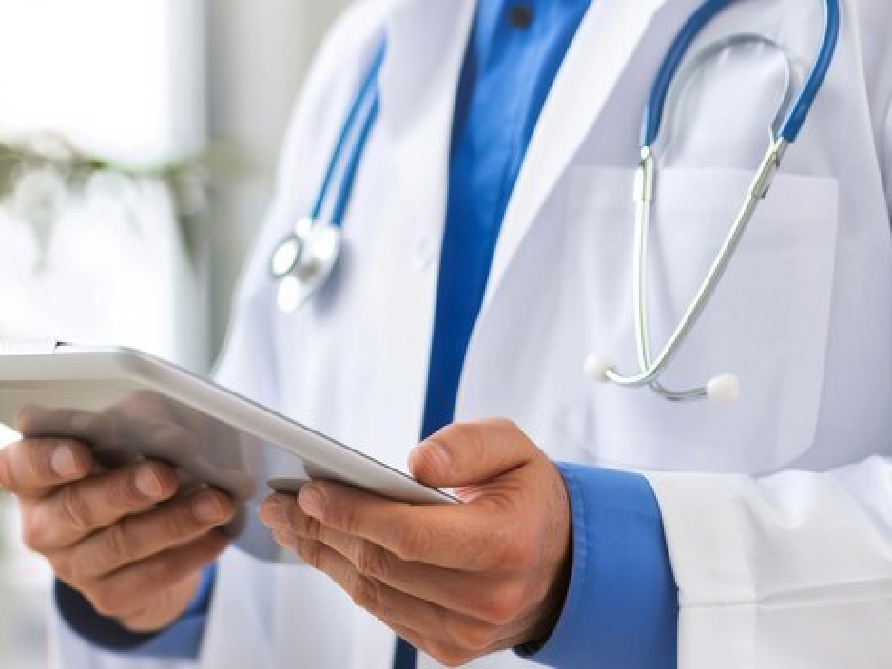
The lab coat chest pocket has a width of 12.6 cm.
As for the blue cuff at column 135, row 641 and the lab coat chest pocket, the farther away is the blue cuff.
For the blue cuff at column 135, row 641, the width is 7.1 cm.
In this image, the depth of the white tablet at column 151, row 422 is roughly 81.9 cm.
